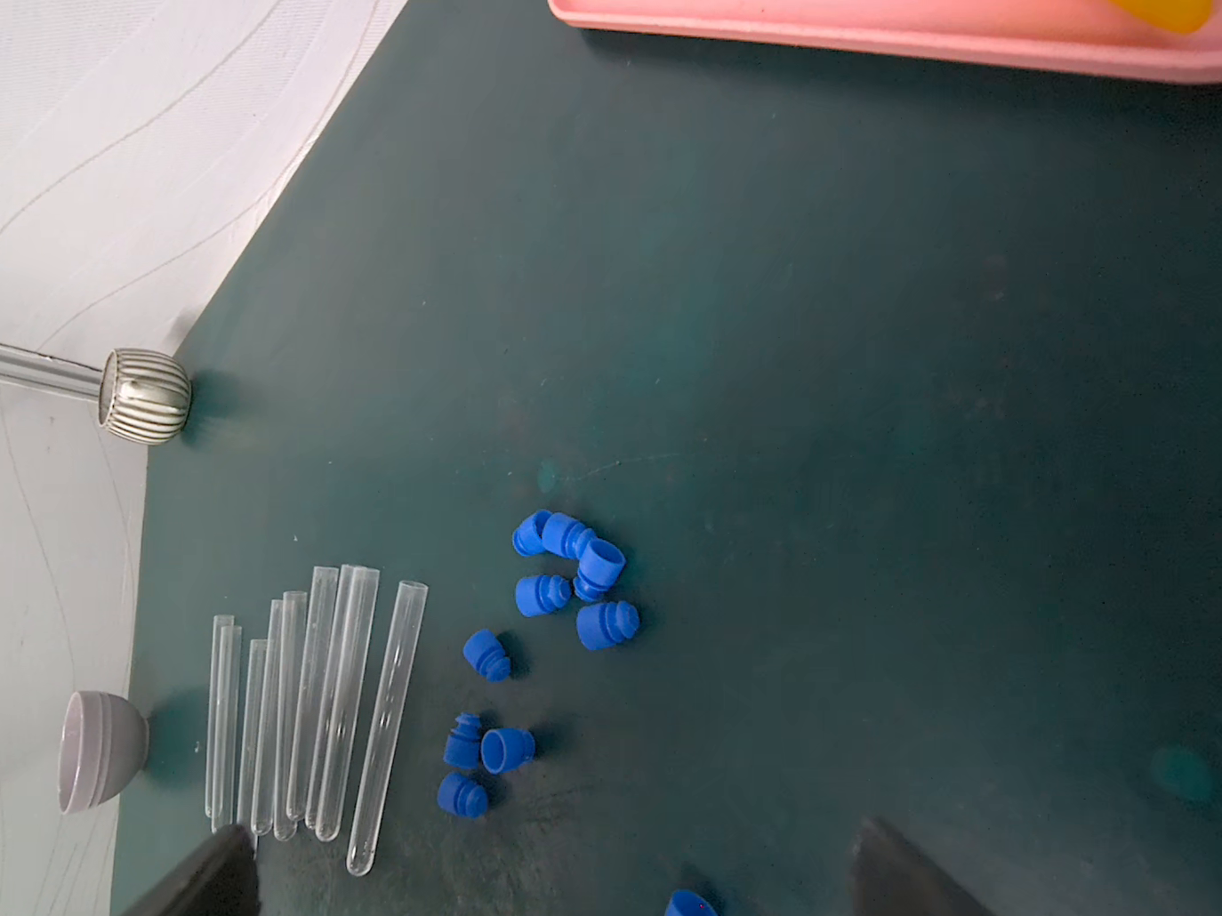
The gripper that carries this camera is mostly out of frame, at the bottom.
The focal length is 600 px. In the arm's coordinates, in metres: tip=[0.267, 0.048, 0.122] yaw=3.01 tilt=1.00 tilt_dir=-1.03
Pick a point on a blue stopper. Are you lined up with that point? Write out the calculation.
Blue stopper: at (605, 619)
Going straight down, the gripper lands at: (824, 783)
Error right in the image ~ -0.069 m
Error up in the image ~ 0.048 m
Image right, in the arm's axes = (cos(yaw), sin(yaw)) = (cos(3.01), sin(3.01)) = (-0.991, 0.131)
Image up, in the arm's axes = (-sin(yaw), cos(yaw)) = (-0.131, -0.991)
Move = error right * image right + error up * image up = -0.069 * (-0.991, 0.131) + 0.048 * (-0.131, -0.991) = (0.062, -0.057) m
Target = tip + move = (0.267, 0.048) + (0.062, -0.057) = (0.329, -0.009) m
Distance to move = sqrt(0.062**2 + (-0.057)**2) = 0.084 m
Lined up (within 0.02 m)? 0.084 >= 0.02, so no
